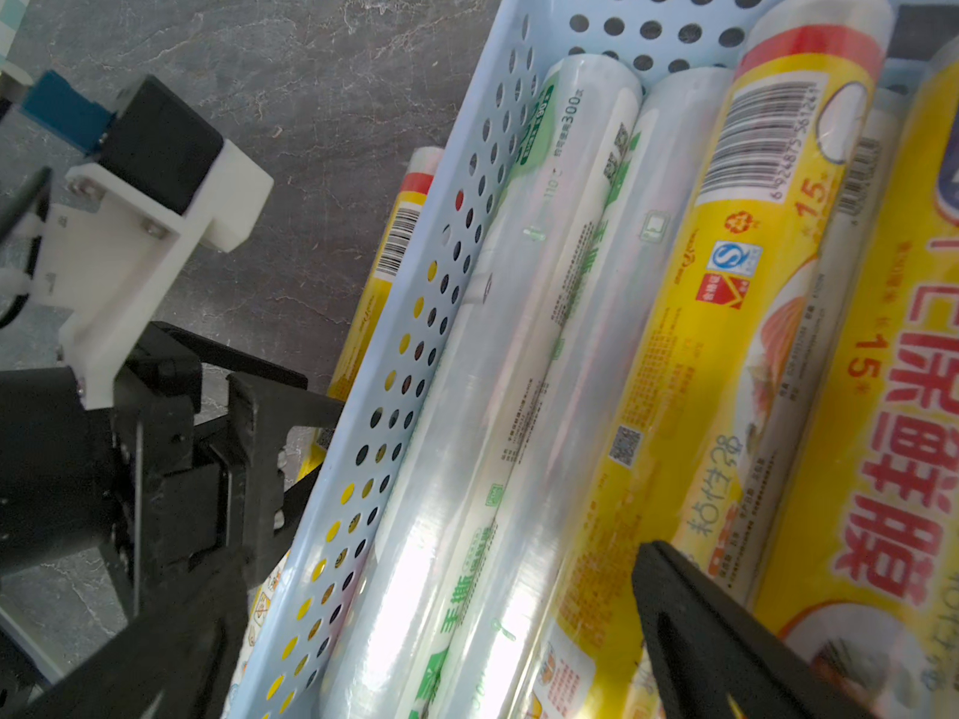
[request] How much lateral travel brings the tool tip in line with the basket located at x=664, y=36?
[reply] 9.2 centimetres to the right
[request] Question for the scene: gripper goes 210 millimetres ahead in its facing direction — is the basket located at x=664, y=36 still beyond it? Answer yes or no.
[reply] no
